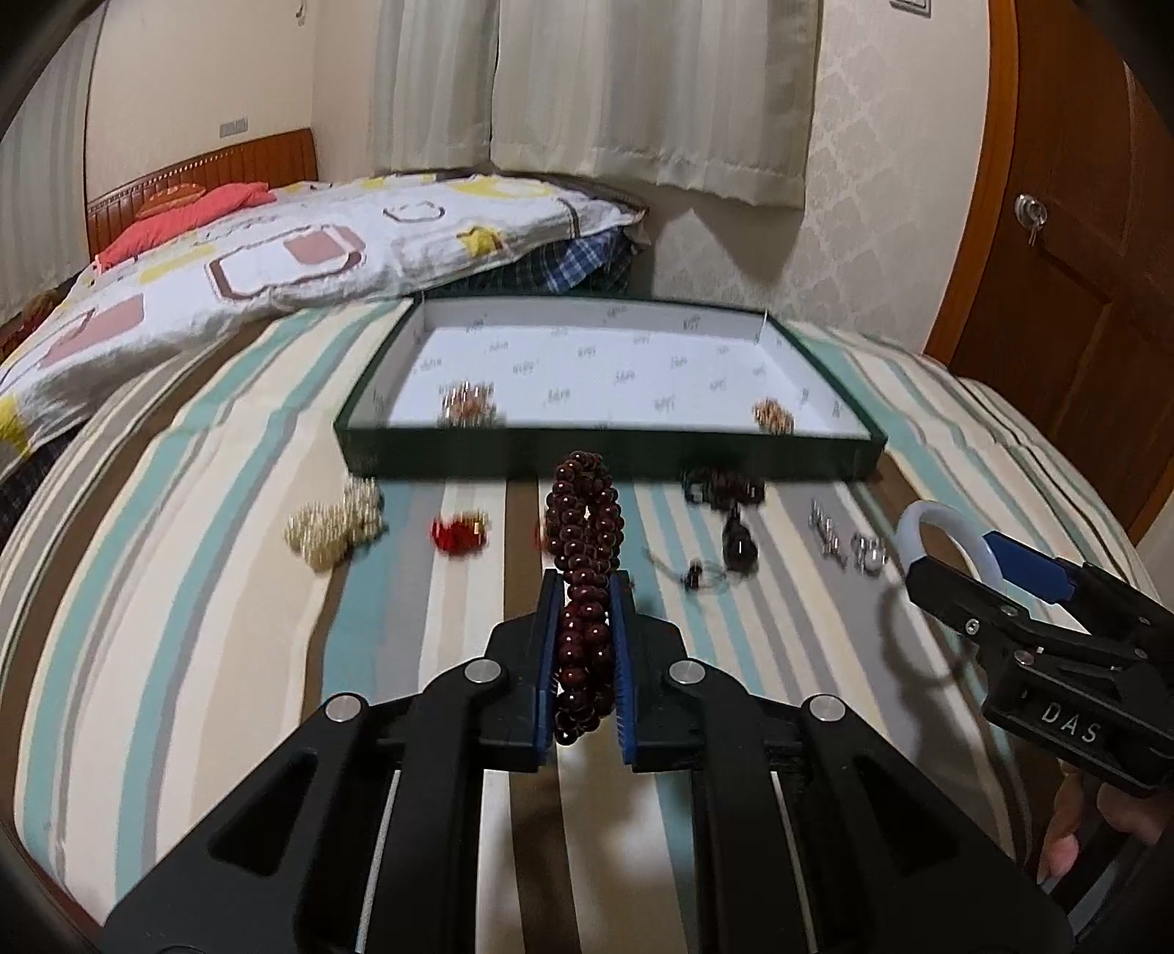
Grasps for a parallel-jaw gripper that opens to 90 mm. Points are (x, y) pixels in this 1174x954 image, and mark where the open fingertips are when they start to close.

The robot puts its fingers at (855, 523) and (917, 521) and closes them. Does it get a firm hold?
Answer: No

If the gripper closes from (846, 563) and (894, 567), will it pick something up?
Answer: Yes

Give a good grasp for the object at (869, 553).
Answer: [[844, 541], [890, 572]]

